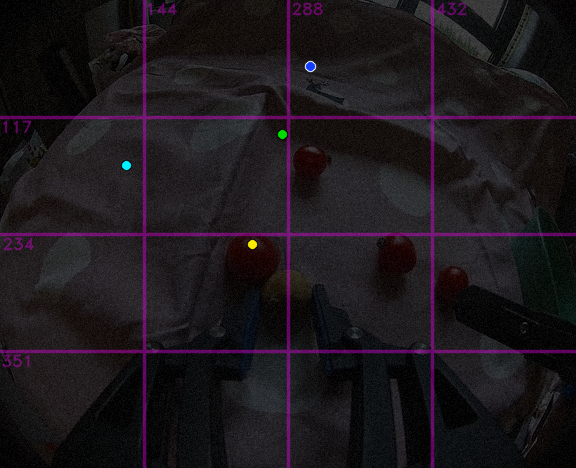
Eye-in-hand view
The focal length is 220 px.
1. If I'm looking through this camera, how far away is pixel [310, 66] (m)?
0.301
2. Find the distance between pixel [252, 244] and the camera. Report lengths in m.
0.114
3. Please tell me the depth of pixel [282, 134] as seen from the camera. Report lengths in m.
0.187
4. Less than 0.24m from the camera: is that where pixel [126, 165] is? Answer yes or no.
Yes
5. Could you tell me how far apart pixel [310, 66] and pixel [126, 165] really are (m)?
0.332
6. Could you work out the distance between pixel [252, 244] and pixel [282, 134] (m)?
0.122
